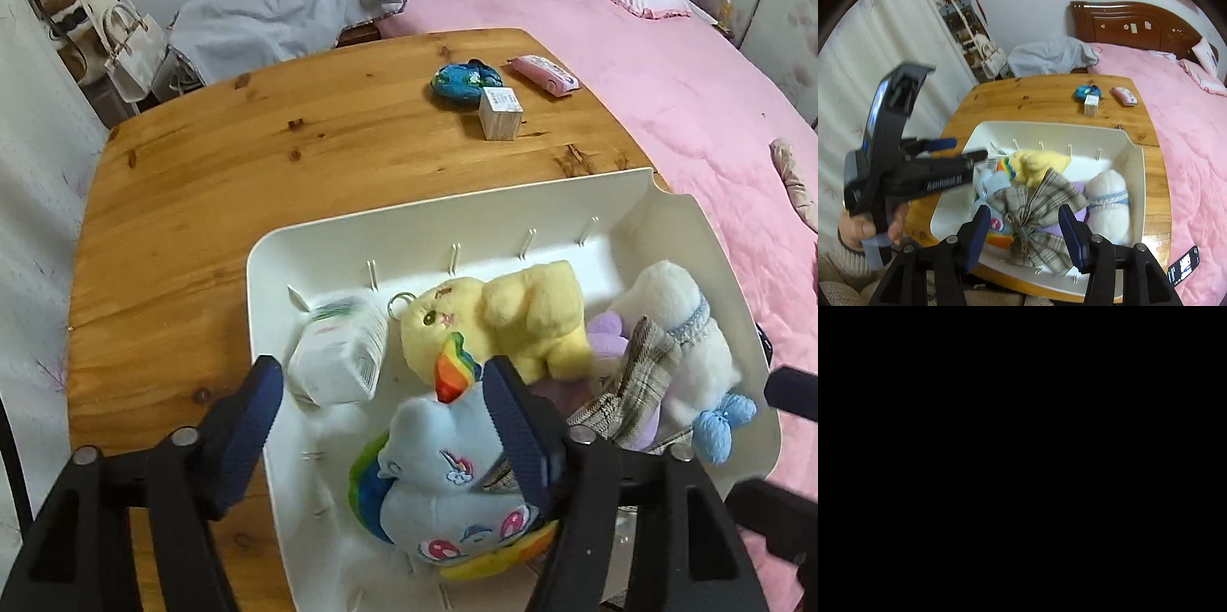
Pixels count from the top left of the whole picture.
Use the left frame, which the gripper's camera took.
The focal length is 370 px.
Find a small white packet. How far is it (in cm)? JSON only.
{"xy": [342, 352], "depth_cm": 19.9}
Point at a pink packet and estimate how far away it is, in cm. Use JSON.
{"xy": [543, 75], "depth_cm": 35.2}
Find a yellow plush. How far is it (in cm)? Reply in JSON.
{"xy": [505, 322], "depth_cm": 17.4}
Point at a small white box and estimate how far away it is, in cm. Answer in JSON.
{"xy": [502, 112], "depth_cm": 30.1}
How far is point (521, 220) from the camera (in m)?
0.232
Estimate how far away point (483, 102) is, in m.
0.319
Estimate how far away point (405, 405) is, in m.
0.152
